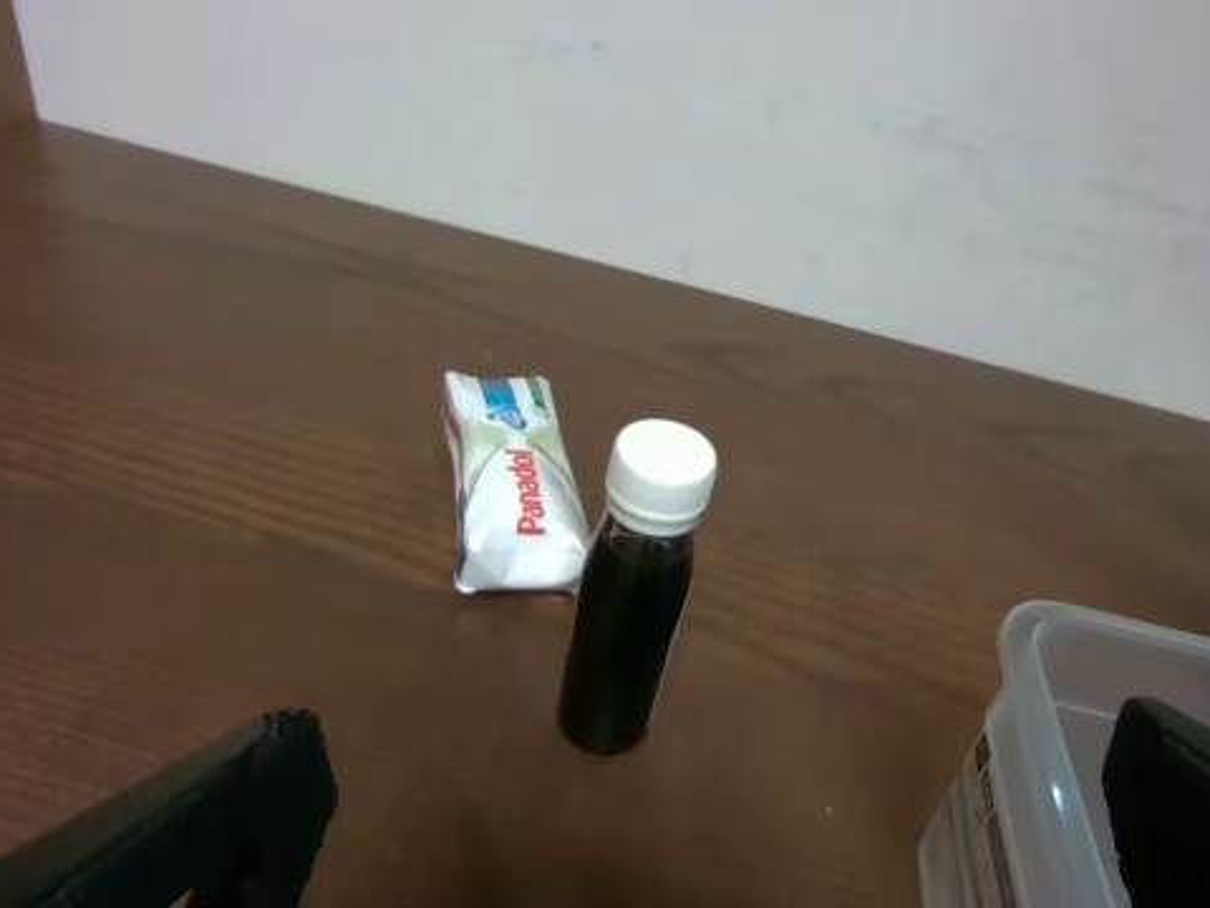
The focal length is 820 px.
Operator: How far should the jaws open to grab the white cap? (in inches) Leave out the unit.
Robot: 1
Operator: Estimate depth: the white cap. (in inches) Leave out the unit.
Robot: 9
